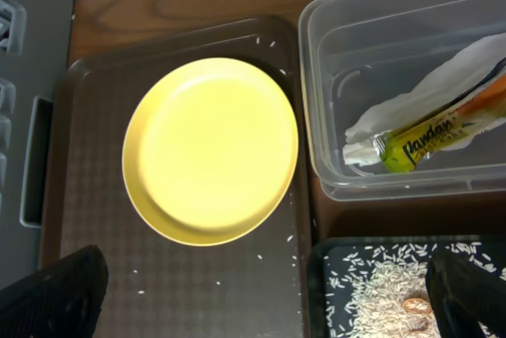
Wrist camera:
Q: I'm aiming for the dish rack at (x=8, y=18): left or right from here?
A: I'd say left.
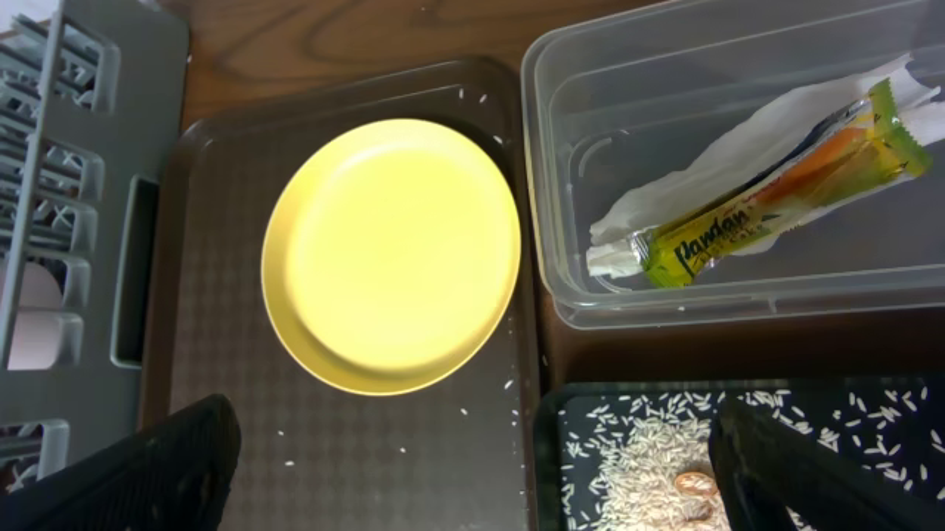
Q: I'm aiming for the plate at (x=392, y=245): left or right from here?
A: I'd say left.
